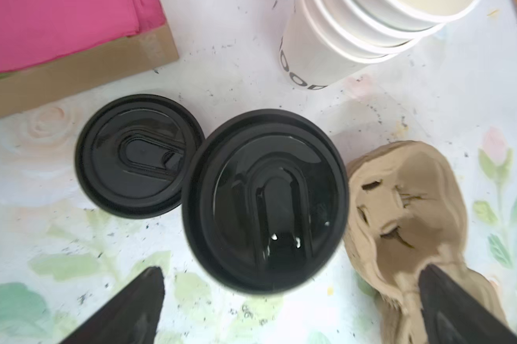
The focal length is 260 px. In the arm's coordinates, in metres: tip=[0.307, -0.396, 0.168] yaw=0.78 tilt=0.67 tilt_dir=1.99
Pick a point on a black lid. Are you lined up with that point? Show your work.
Black lid: pixel (263, 200)
Going straight down, the gripper lands at: (274, 254)
Error right in the image ≈ -0.006 m
Error up in the image ≈ 0.025 m
Image right, in the arm's axes = (cos(yaw), sin(yaw)) = (cos(0.78), sin(0.78)) = (0.711, 0.703)
Image up, in the arm's axes = (-sin(yaw), cos(yaw)) = (-0.703, 0.711)
Move = error right · image right + error up · image up = -0.006 · (0.711, 0.703) + 0.025 · (-0.703, 0.711) = (-0.022, 0.014) m
Goal = tip + move = (0.307, -0.396) + (-0.022, 0.014) = (0.285, -0.382) m
Length of the move = √((-0.022)² + 0.014²) = 0.026 m
Lined up (within 0.02 m)? 0.026 ≥ 0.02, so no
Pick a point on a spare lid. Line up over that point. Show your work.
Spare lid: pixel (137, 155)
Going straight down, the gripper lands at: (274, 254)
Error right in the image ≈ -0.085 m
Error up in the image ≈ 0.050 m
Image right, in the arm's axes = (cos(yaw), sin(yaw)) = (cos(0.78), sin(0.78)) = (0.711, 0.703)
Image up, in the arm's axes = (-sin(yaw), cos(yaw)) = (-0.703, 0.711)
Move = error right · image right + error up · image up = -0.085 · (0.711, 0.703) + 0.050 · (-0.703, 0.711) = (-0.096, -0.024) m
Goal = tip + move = (0.307, -0.396) + (-0.096, -0.024) = (0.211, -0.420) m
Length of the move = √((-0.096)² + (-0.024)²) = 0.099 m
Lined up already (within 0.02 m)? 0.099 ≥ 0.02, so no
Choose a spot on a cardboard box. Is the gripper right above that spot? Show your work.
Cardboard box: pixel (49, 90)
Going straight down, the gripper lands at: (274, 254)
Error right in the image ≈ -0.150 m
Error up in the image ≈ 0.095 m
Image right, in the arm's axes = (cos(yaw), sin(yaw)) = (cos(0.78), sin(0.78)) = (0.711, 0.703)
Image up, in the arm's axes = (-sin(yaw), cos(yaw)) = (-0.703, 0.711)
Move = error right · image right + error up · image up = -0.150 · (0.711, 0.703) + 0.095 · (-0.703, 0.711) = (-0.173, -0.038) m
Goal = tip + move = (0.307, -0.396) + (-0.173, -0.038) = (0.134, -0.434) m
Length of the move = √((-0.173)² + (-0.038)²) = 0.177 m
Lined up (within 0.02 m)? 0.177 ≥ 0.02, so no
